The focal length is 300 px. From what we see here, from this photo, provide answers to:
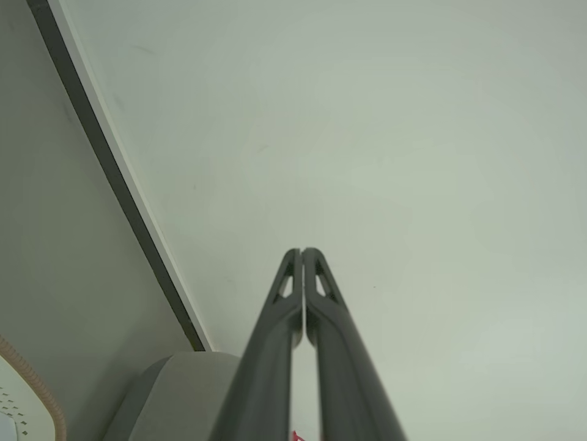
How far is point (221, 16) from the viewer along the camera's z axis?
52.5 cm

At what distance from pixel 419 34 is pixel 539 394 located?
1205 mm

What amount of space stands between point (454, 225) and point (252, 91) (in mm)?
531

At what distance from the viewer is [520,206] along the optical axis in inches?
25.62

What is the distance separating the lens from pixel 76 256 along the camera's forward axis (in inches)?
23.11

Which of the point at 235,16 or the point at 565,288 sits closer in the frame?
the point at 235,16

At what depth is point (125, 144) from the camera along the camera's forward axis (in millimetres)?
650

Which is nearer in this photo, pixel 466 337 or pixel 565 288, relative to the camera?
pixel 565 288

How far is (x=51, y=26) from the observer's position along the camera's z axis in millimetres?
543

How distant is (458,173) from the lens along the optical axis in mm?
626

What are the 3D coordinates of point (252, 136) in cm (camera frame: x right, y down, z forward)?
(-8.5, -17.2, 62.2)

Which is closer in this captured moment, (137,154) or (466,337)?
(137,154)

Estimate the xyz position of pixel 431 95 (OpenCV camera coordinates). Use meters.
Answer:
(0.258, -0.233, 0.560)

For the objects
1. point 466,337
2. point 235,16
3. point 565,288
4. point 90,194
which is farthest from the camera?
point 466,337

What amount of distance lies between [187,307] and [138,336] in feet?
0.527

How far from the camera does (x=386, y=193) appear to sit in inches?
25.99

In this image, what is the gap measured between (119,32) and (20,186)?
1.066 feet

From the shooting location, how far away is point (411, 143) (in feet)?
1.981

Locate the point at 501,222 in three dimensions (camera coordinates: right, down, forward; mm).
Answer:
(478, 3, 671)

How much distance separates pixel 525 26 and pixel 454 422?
49.71 inches

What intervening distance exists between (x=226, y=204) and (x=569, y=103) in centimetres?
72.0

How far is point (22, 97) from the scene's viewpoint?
0.508 meters

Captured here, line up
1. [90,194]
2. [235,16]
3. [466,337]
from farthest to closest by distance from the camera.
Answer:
[466,337] > [90,194] > [235,16]
